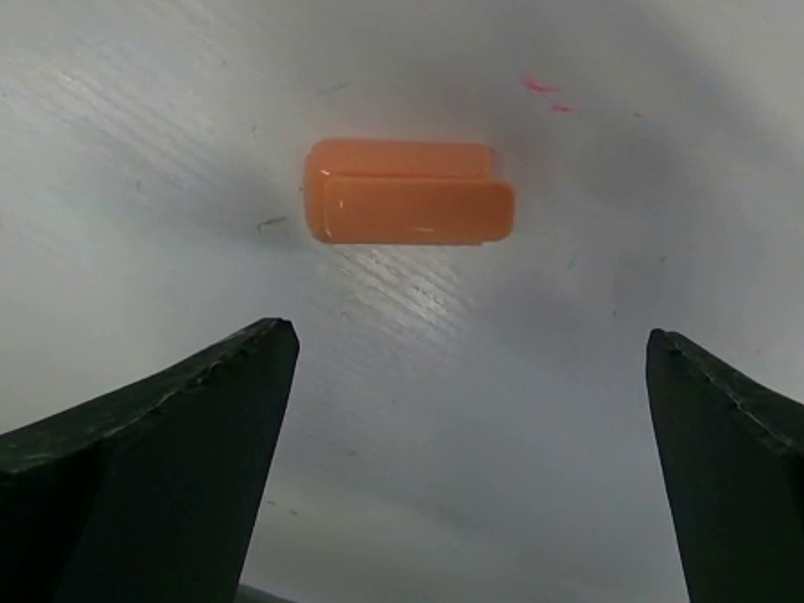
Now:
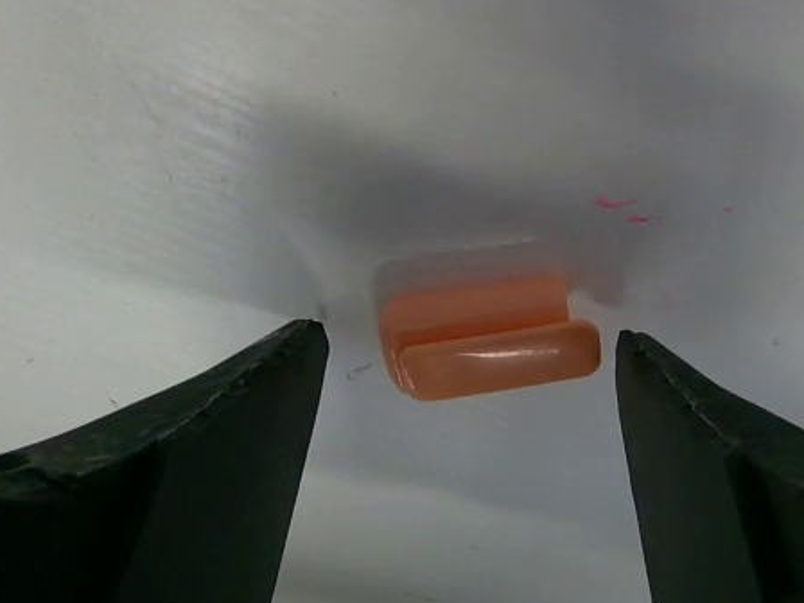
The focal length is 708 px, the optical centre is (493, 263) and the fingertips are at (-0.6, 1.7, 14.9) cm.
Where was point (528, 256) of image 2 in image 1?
[458, 125]
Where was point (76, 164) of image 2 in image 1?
out of view
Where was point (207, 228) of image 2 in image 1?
[149, 35]
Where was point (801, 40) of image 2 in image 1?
out of view
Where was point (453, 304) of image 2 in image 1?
[383, 155]
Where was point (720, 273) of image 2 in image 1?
[626, 177]
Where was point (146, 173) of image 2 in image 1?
out of view
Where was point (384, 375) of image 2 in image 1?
[301, 222]
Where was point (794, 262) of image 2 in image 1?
[687, 179]
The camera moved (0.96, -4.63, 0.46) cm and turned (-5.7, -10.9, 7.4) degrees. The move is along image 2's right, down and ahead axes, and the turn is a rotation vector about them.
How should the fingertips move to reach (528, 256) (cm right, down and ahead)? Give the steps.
In image 1: (458, 125)
Lens distortion: small
With the camera's turn undone = (458, 125) rotated by (5.7, 10.9, -7.4) degrees = (571, 46)
Parallax in y = 46 − 256 = -210 px
Pixels from centre = 46 − 263 = -217 px
Depth = (focal length × move down − pixels from centre × move ahead) / parallax = (708 × (-4.63) − (-217) × 0.46) / (-210) = (-3278.04 − (-99.82)) / (-210) = -3178.22 / (-210) = 15.1 cm
Right of the camera = (x − centre x) × depth / focal length = (528 − 493) × 15.1 / 708 = 0.7 cm
Down from the camera = (y − centre y) × depth / focal length = (256 − 263) × 15.1 / 708 = -0.1 cm
From the fingertips = (right, down, depth) − fingertips = (0.7, -0.1, 15.1) − (-0.6, 1.7, 14.9) = (1.3, -1.8, 0.2) cm
Would closing now pinch that exact spot? no
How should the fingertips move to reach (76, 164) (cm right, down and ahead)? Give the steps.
In image 1: out of view, so can't triangulate
Depth by eye ≈ 13.4 cm
Right of the camera = (x − centre x) × depth / focal length = (76 − 493) × 13.4 / 708 = -7.9 cm
Down from the camera = (y − centre y) × depth / focal length = (164 − 263) × 13.4 / 708 = -1.9 cm
From the fingertips = (right, down, depth) − fingertips = (-7.9, -1.9, 13.4) − (-0.6, 1.7, 14.9) = (-7.3, -3.6, -1.5) cm
Would closing now pinch that exact spot? no
